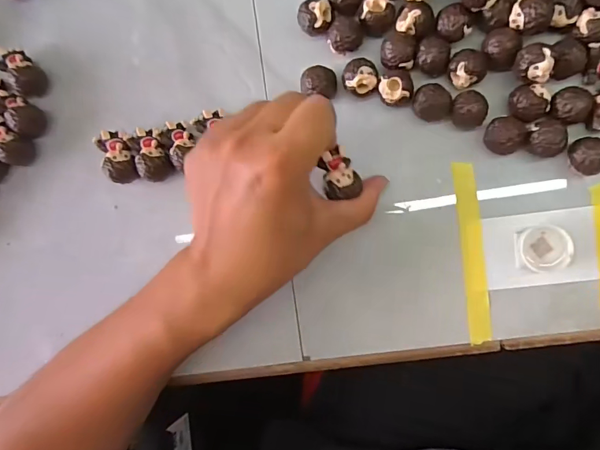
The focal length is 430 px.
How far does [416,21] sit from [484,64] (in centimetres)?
5.4

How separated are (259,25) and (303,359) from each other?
255 millimetres

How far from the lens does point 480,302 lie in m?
0.297

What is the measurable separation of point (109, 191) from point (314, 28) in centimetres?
20.0

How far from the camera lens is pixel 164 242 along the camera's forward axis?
359mm

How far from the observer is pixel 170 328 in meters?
0.252

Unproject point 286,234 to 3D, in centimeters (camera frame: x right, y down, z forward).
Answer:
(-0.7, 0.5, 23.9)

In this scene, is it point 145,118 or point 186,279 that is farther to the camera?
point 145,118

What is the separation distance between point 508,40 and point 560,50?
33 mm

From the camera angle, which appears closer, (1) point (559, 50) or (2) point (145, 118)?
(1) point (559, 50)

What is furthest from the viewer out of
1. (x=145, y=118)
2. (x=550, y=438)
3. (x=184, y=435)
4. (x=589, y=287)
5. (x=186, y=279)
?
(x=184, y=435)

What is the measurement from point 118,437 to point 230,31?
0.301 meters

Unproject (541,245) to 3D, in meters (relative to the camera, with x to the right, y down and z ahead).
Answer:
(0.165, 0.014, 0.286)

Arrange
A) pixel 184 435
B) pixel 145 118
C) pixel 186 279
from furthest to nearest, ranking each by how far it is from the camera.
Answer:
pixel 184 435
pixel 145 118
pixel 186 279

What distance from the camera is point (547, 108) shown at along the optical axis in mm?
274

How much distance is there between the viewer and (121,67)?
0.345 m

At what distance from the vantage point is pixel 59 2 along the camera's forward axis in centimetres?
35.2

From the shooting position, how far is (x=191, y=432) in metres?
0.474

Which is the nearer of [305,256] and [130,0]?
[305,256]

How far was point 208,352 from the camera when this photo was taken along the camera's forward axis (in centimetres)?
31.2

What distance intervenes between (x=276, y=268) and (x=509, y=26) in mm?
222

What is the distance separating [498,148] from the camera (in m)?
0.279

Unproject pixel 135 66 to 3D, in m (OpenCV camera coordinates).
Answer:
(-0.130, -0.125, 0.345)
